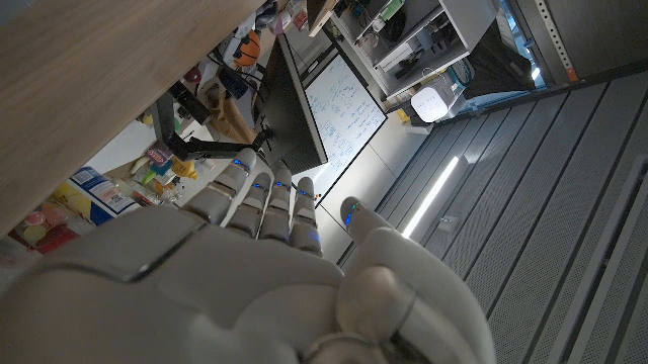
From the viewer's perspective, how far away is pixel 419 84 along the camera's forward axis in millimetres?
2076

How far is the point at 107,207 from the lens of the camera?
1.971 feet

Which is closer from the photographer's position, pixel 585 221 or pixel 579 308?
pixel 579 308

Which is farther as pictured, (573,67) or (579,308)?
(573,67)

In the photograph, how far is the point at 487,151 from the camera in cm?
193.3

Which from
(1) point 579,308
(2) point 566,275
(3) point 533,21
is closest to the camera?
(1) point 579,308

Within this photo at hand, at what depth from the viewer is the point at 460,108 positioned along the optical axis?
7.281 feet

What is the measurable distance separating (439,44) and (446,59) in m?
0.173

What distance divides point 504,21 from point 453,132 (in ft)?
3.156

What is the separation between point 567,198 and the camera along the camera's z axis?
50.26 inches

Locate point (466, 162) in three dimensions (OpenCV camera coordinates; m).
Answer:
(1.297, -0.205, 1.984)

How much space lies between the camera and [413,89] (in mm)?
2144

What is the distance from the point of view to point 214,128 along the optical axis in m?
1.493

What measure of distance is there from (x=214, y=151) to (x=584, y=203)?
1.832 meters

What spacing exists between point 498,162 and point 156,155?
7.375ft

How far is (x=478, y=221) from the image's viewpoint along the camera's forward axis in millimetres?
1575

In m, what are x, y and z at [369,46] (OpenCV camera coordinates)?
(0.497, -1.316, 2.256)

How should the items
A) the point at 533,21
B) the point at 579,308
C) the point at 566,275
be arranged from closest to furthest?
the point at 579,308, the point at 566,275, the point at 533,21

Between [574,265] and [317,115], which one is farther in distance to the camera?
[317,115]

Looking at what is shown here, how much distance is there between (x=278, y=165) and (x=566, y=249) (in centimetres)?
148.3

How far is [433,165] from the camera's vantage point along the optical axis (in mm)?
2339

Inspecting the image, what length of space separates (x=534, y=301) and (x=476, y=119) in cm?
177.7

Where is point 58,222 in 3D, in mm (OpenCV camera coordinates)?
(-654, 82, 561)
